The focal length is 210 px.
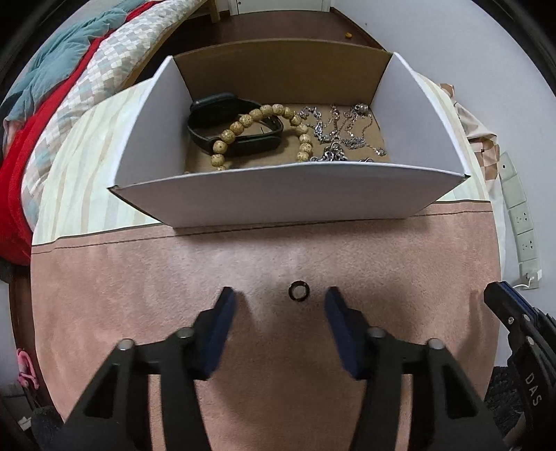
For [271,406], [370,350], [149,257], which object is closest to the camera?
[370,350]

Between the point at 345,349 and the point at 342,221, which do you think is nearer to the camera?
the point at 345,349

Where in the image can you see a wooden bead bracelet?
(243, 121)

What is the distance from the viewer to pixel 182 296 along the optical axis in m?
0.130

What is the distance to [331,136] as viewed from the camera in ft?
0.517

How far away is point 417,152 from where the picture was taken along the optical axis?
11.5 cm

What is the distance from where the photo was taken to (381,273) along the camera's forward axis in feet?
0.432

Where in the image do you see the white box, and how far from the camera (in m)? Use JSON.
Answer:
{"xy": [278, 198], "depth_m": 0.101}

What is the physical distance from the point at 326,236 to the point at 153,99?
146mm

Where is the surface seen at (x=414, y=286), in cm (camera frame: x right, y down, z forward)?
(9.8, 3.7, 12.9)

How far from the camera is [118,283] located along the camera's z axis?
0.131m

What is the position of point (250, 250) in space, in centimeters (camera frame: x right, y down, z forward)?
(-1.9, 1.0, 13.7)

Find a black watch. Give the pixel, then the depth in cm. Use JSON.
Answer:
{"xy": [222, 118], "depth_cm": 15.1}

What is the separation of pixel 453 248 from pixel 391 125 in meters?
0.115

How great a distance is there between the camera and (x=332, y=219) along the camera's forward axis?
137 millimetres

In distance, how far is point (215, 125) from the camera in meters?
0.156

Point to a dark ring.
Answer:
(299, 290)

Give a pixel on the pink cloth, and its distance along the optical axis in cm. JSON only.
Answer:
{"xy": [139, 278], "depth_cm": 13.3}

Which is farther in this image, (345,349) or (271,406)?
(271,406)

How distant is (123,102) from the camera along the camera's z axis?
7.32 inches

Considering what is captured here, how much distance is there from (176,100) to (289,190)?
4.71 inches

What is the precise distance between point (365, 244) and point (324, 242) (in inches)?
1.15
